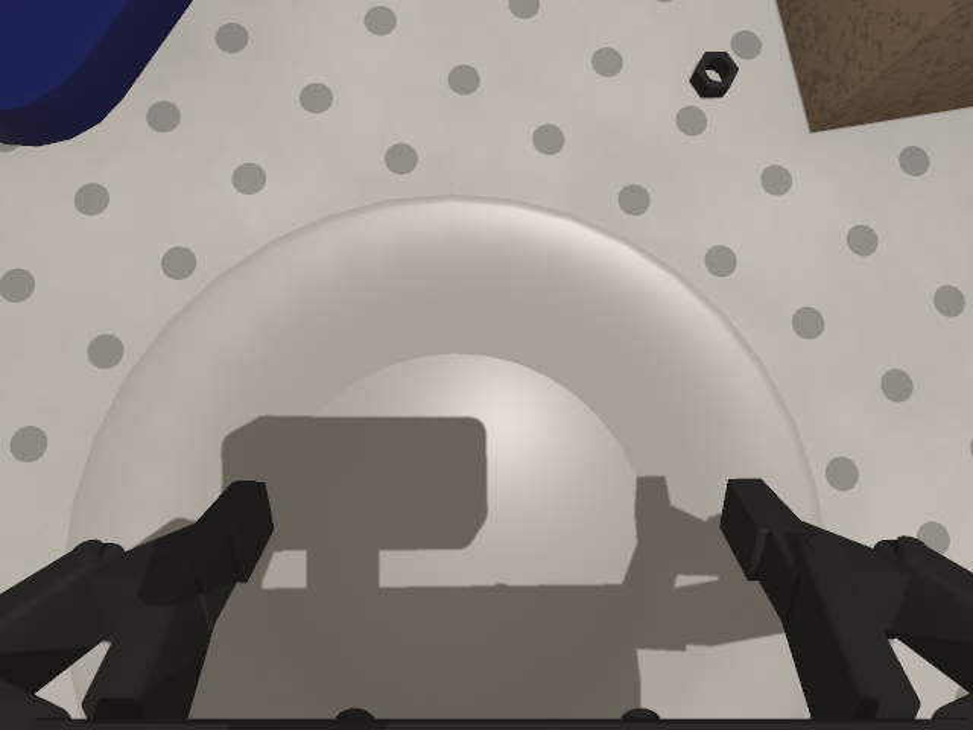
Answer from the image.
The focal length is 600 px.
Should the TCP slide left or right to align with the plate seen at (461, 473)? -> Looks like left.
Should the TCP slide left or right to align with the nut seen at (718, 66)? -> Looks like right.
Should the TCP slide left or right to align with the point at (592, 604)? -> Looks like right.
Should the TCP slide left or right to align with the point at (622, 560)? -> Looks like right.
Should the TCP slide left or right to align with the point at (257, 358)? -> Looks like left.
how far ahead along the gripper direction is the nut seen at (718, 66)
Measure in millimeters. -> I'd say 126 millimeters.
